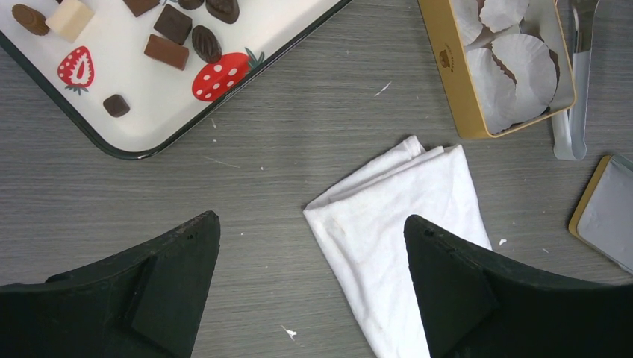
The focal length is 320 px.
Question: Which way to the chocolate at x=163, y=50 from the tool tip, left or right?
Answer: left

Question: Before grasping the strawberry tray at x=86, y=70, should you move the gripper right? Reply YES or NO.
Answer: NO

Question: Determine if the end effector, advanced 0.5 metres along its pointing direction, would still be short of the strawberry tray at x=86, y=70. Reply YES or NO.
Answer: NO

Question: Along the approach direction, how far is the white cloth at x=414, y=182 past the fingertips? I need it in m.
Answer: roughly 0.142 metres

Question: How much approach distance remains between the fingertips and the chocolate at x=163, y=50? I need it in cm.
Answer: roughly 20.5 centimetres

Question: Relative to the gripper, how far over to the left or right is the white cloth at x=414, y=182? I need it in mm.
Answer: right by 110 millimetres

